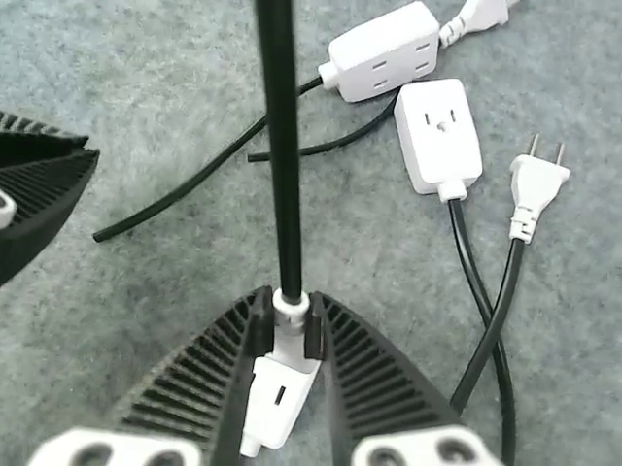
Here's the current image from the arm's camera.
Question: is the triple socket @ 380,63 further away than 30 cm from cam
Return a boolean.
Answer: false

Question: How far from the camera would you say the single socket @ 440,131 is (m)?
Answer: 0.203 m

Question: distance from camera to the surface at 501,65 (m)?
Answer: 0.243 m

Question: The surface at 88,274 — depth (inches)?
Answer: 8.1 in

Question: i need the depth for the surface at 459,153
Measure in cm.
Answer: 20.1 cm

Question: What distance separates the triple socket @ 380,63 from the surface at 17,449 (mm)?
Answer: 224 mm

